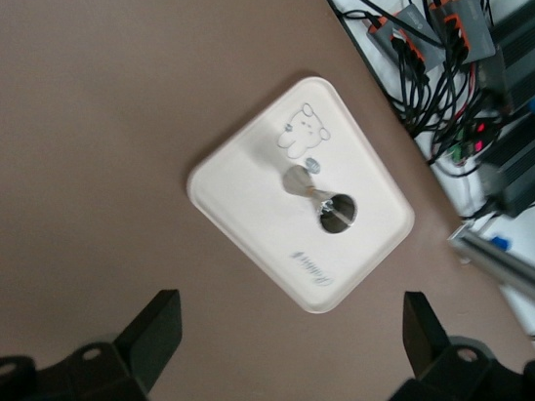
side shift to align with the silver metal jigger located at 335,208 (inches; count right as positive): 1.2
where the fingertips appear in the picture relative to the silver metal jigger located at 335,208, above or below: below
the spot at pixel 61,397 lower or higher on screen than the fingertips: lower
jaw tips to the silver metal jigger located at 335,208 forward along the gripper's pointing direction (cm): 23.9
